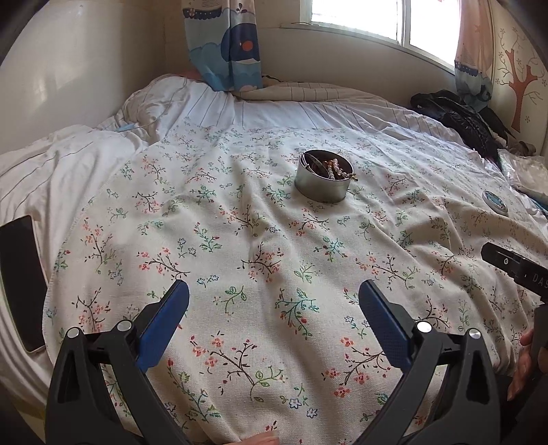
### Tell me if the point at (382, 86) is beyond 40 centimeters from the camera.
yep

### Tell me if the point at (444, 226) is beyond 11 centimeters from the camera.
yep

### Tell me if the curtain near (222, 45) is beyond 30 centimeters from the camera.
yep

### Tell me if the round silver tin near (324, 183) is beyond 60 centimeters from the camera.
nope

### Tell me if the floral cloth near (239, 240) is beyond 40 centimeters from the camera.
nope

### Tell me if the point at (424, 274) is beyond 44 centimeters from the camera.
nope

